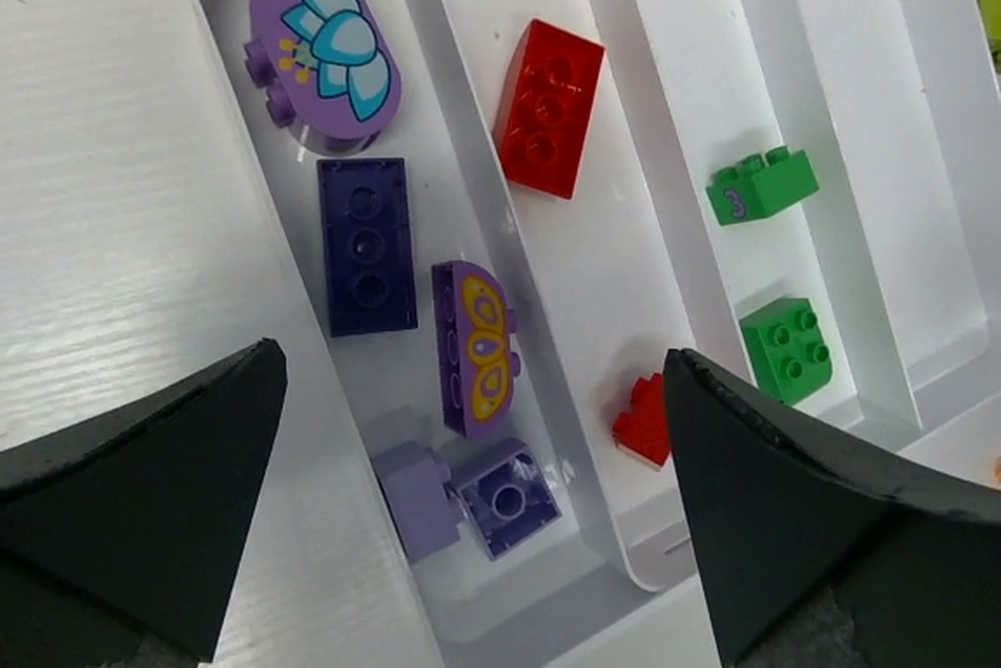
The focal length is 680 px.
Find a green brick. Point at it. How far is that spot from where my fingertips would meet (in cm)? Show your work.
Where the fingertips would meet: pixel (472, 357), depth ≈ 14.9 cm
Green brick: pixel (788, 351), depth ≈ 29.9 cm
Forward = object depth - fingertip depth = 29.9 - 14.9 = 15.0 cm
Right of the fingertips ≈ 13.4 cm
Down from the fingertips ≈ 1.5 cm
Straight-line distance = √(forward² + right² + down²) = √(15.0² + 13.4² + 1.5²) = 20.2 cm
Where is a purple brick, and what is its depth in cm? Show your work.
Location: (503, 490)
Opposite edges: (482, 453), (527, 537)
Apparent size = √((527 - 482)² + (537 - 453)²) = 95 px
Real size ≈ 3.5 cm
Depth = focal length · real size / apparent size = 680 · 3.5 / 95 = 25.1 cm
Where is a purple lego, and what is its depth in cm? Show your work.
Location: (476, 323)
Opposite edges: (470, 263), (485, 432)
Apparent size = √((485 - 470)² + (432 - 263)²) = 170 px
Real size ≈ 6.0 cm
Depth = focal length · real size / apparent size = 680 · 6.0 / 170 = 24.0 cm
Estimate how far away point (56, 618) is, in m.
0.075
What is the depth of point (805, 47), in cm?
29.8
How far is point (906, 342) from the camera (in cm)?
34.8
